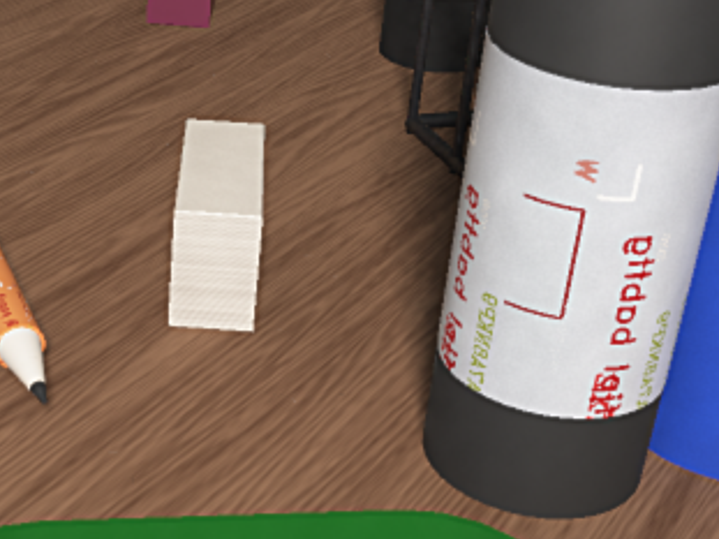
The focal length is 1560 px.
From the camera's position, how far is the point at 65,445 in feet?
1.72

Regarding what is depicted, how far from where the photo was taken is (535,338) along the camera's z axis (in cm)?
49.1

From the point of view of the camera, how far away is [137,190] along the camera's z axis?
0.71 m

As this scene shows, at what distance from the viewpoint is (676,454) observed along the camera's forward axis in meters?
0.56

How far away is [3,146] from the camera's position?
73.8 cm

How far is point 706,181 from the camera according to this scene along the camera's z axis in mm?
481

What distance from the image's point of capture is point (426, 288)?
2.150 ft
